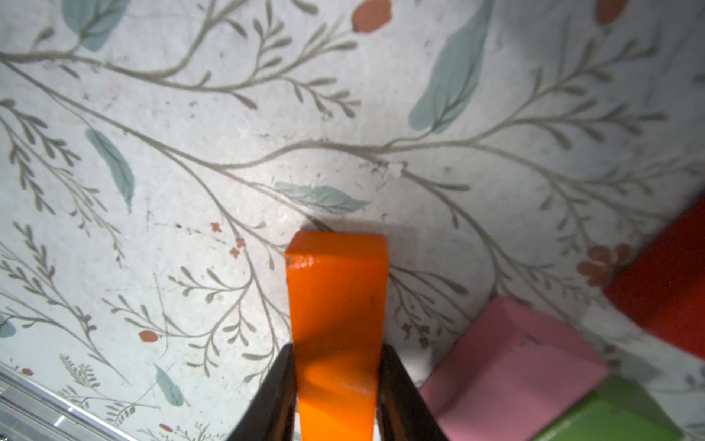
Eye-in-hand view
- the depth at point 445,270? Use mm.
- around 80 millimetres
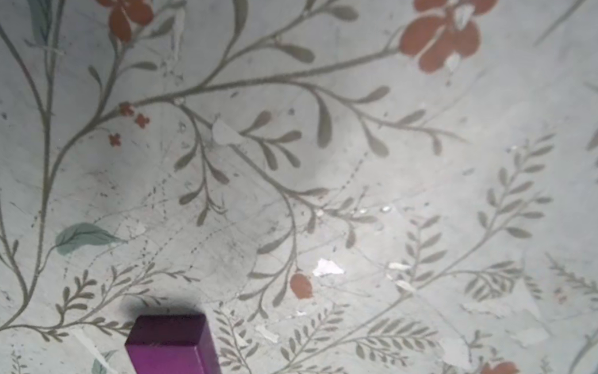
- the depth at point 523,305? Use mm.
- around 133 millimetres
